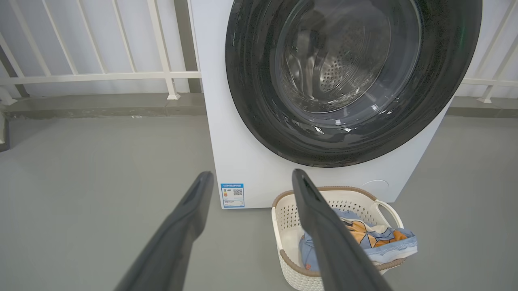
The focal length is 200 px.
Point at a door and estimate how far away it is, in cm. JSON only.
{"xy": [251, 101], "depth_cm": 41.7}
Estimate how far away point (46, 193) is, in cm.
69.2
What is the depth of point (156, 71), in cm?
121.4
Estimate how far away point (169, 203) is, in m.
0.668
